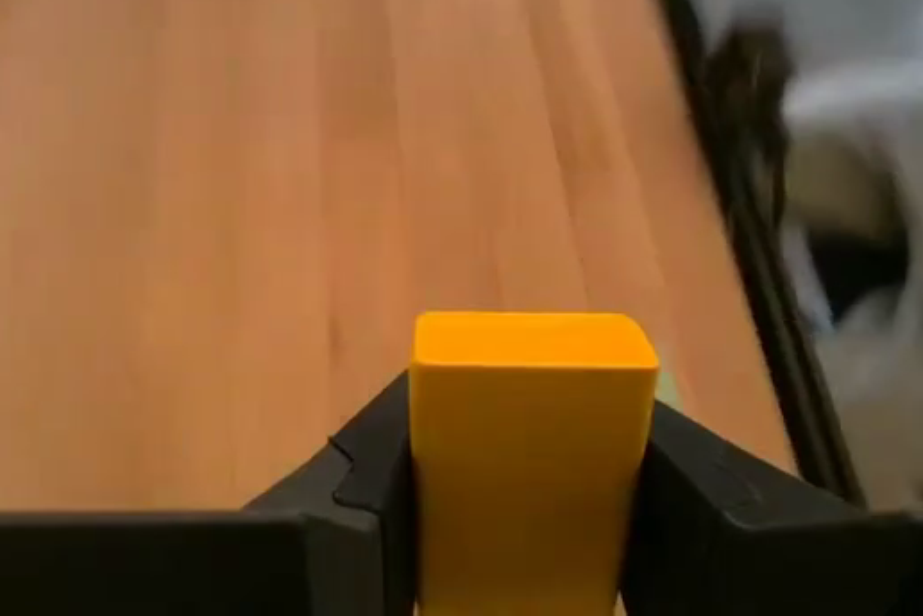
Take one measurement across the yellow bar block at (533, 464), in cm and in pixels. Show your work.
True size ≈ 2.9 cm
Edges: (415, 464), (639, 464)
Size in pixels = 639 − 415 = 224 px
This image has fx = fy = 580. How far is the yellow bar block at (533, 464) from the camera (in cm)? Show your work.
Depth = focal length × true size ÷ size in pixels = 580 × 2.9 ÷ 224 = 7.5 cm
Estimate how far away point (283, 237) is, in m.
0.336
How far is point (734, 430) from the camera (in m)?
0.327
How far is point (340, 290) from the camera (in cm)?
32.8
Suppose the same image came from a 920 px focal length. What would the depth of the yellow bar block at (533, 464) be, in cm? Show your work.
Depth = focal length × true size ÷ size in pixels = 920 × 2.9 ÷ 224 = 11.9 cm
